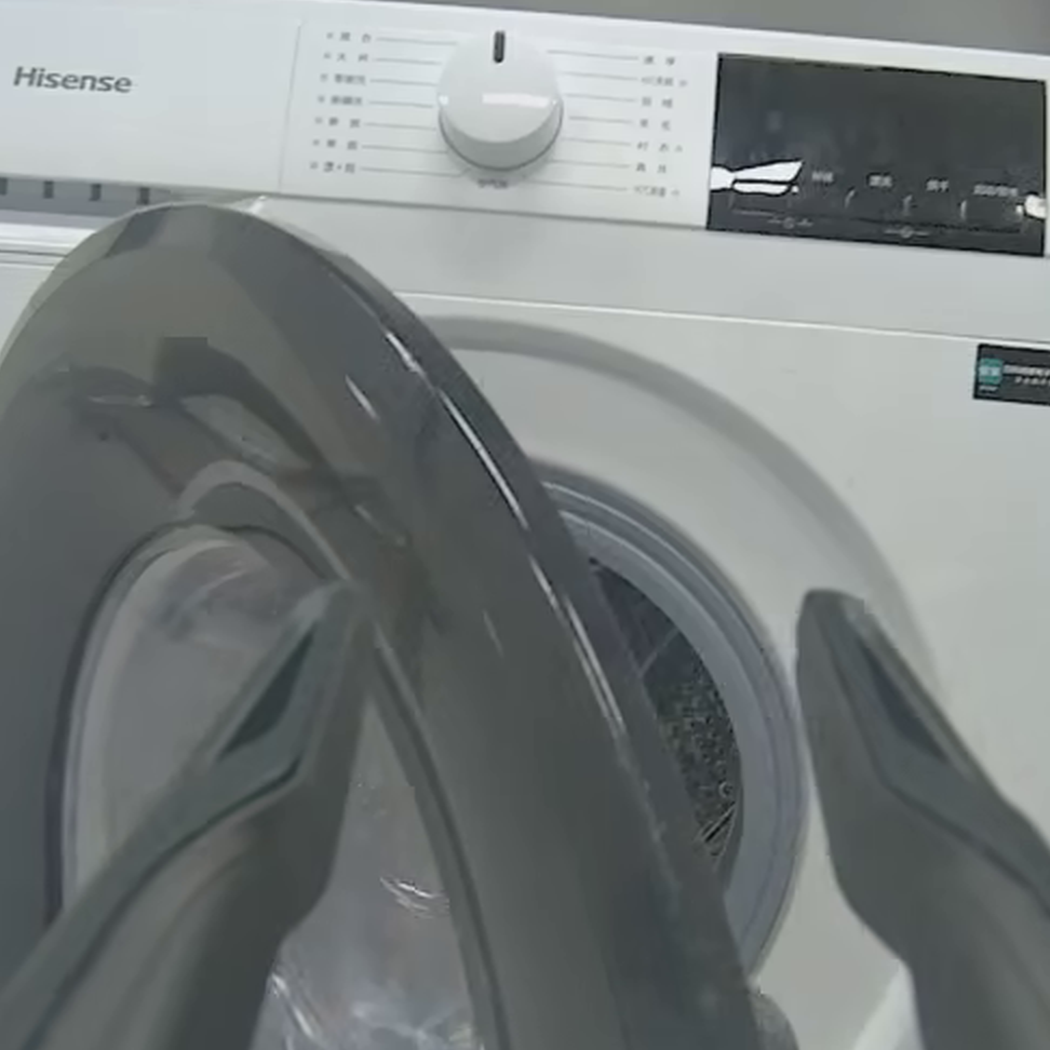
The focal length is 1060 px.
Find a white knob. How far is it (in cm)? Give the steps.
Pixel: (502, 102)
Edges: (477, 38), (517, 168)
Size in the image = √((517 - 477)² + (168 - 38)²) = 136 px
Real size ≈ 5.9 cm
Depth = focal length · real size / size in the image = 1060 · 5.9 / 136 = 46.0 cm
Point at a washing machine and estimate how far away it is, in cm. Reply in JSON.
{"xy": [588, 329], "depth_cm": 48.2}
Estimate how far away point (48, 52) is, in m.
0.476
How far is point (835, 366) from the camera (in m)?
0.483
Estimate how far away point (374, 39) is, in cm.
48.0
